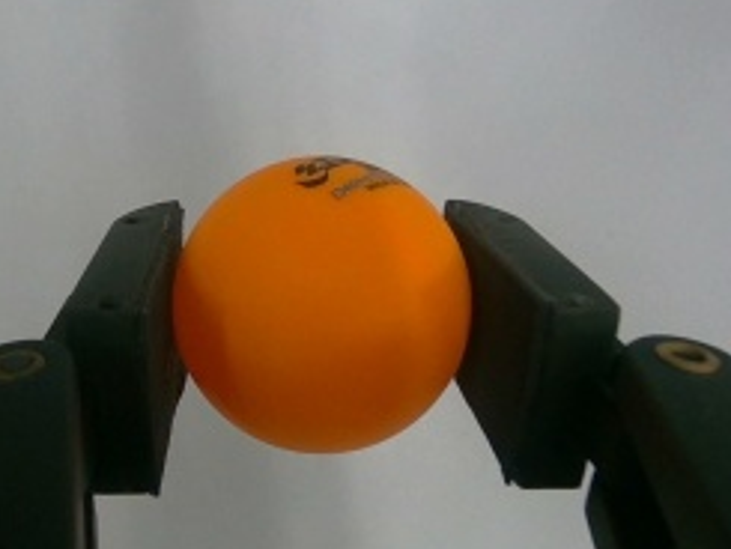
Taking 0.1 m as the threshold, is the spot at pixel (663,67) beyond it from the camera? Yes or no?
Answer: yes
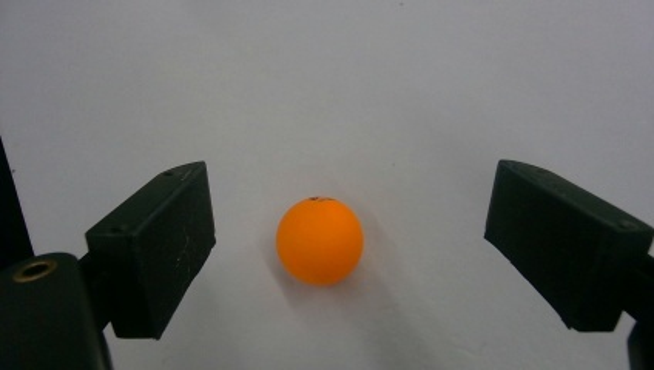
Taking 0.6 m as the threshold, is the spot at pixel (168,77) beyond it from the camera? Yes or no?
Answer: no
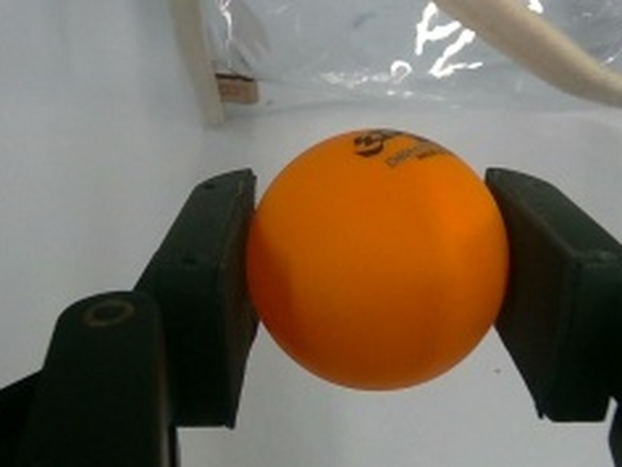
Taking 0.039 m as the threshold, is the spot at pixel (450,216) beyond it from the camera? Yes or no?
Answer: yes
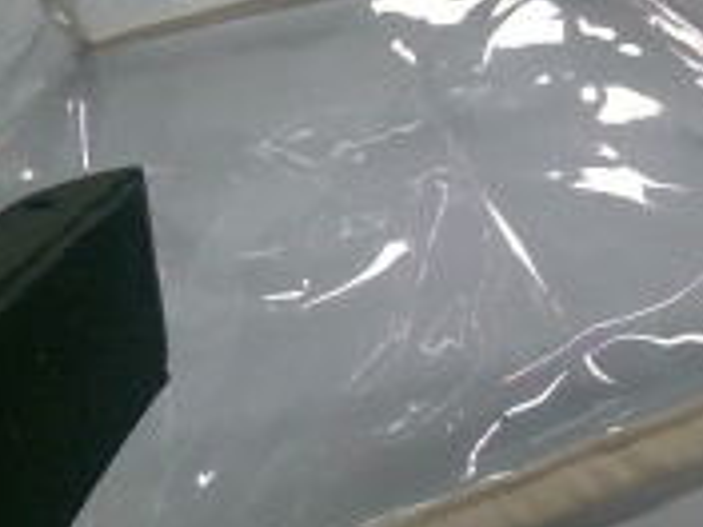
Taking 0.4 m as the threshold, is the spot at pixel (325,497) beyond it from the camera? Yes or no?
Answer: no
